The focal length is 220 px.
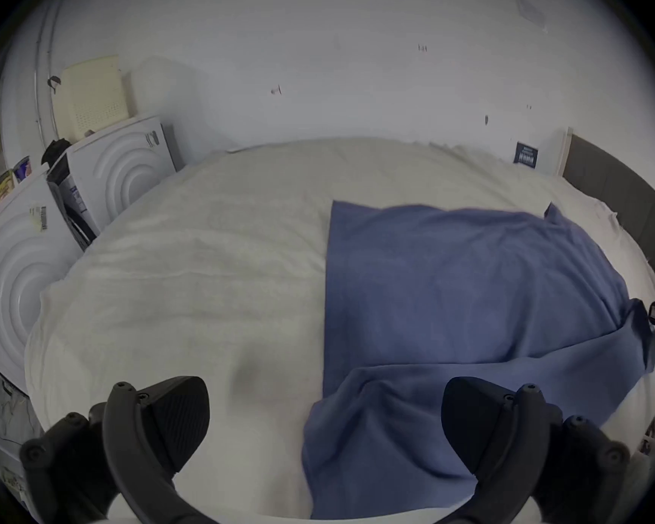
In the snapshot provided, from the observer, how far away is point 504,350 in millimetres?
141

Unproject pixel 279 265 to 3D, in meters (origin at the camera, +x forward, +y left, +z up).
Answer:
(0.238, 0.054, -0.004)

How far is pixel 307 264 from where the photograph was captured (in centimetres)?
23.6

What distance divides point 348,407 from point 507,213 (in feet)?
1.296

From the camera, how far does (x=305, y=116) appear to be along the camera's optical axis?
2.736 feet

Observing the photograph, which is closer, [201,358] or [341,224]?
[201,358]

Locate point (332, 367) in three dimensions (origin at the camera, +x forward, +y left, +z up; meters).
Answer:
(0.153, -0.004, -0.081)

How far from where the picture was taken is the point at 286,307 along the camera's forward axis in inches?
7.77

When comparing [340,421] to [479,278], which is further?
[479,278]

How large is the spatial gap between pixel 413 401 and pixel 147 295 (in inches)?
12.58

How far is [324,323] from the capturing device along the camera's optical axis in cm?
18.2

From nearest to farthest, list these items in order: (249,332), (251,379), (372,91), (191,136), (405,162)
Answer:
(251,379) → (249,332) → (405,162) → (372,91) → (191,136)

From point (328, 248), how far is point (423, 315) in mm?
129

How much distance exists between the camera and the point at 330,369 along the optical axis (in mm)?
152

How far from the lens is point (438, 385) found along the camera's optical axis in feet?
0.434

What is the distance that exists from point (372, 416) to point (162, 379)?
0.187 meters

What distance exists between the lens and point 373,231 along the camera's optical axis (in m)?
0.269

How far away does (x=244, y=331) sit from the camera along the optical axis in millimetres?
179

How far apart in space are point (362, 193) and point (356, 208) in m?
0.069

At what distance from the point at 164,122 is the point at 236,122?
0.485 m

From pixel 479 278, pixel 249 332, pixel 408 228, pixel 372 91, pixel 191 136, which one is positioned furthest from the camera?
pixel 191 136

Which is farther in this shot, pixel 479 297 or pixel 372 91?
pixel 372 91

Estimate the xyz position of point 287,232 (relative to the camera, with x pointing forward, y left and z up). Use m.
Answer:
(0.285, 0.054, 0.040)
